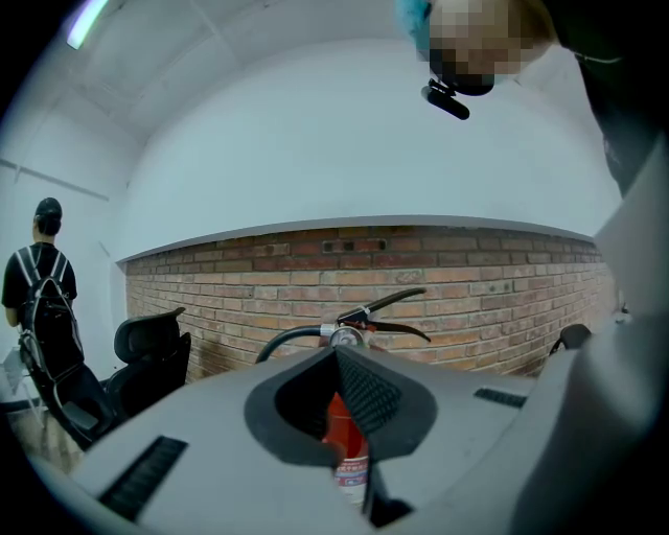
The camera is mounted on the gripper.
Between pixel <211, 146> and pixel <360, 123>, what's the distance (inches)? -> 28.5 in
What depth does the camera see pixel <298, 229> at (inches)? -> 20.9 in
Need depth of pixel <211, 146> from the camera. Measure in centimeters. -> 55.3 cm
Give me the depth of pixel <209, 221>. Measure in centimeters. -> 51.5 cm
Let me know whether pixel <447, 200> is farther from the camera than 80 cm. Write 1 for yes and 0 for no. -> 0
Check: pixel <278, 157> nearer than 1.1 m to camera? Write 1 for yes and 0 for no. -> 1
